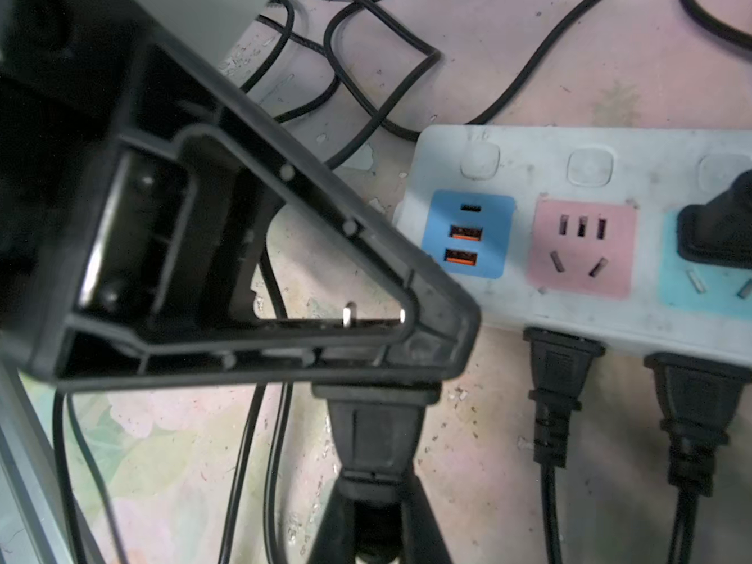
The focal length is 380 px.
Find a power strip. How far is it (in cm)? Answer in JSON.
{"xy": [578, 198], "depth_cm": 14.5}
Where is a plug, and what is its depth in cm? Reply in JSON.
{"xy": [697, 385], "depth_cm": 12.2}
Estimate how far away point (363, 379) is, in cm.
7.5
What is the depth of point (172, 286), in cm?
6.8
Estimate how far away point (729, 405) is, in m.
0.120
